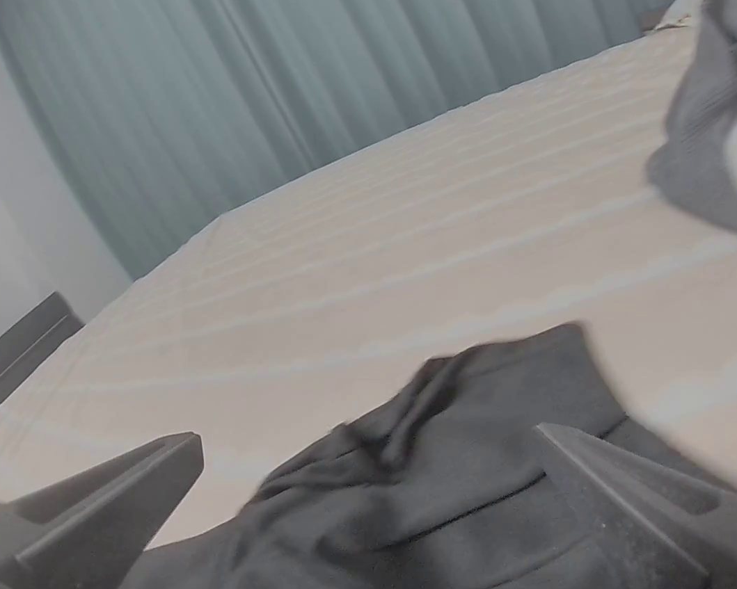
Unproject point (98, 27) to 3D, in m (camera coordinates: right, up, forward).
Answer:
(-1.313, 1.258, 1.182)

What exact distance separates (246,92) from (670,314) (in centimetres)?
158.9

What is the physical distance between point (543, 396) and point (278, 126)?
1506mm

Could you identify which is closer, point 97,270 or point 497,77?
point 497,77

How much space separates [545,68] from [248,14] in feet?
3.747

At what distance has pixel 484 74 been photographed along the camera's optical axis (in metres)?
1.077

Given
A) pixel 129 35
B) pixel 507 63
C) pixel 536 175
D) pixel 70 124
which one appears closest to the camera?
pixel 536 175

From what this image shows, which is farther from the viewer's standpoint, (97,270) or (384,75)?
(97,270)

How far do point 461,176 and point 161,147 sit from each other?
1.735 m

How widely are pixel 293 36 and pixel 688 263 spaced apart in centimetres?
145.5

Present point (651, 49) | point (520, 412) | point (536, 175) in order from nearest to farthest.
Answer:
point (520, 412) < point (536, 175) < point (651, 49)

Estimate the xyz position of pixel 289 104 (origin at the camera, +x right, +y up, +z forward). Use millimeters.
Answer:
(-319, 759, 1308)

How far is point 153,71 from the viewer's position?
131.6 cm

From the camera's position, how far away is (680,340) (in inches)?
4.80

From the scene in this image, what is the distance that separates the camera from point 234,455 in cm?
19.8

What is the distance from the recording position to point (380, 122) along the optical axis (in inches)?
49.90

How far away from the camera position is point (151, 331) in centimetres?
50.2

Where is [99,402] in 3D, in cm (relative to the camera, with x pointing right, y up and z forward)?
(-32.3, -13.8, 36.7)

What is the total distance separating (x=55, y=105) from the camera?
4.825 feet

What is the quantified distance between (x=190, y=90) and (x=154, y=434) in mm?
1626

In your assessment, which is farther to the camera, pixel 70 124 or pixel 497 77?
pixel 70 124

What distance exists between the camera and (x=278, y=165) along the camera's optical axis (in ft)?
4.835

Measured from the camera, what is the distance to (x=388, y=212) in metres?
0.434
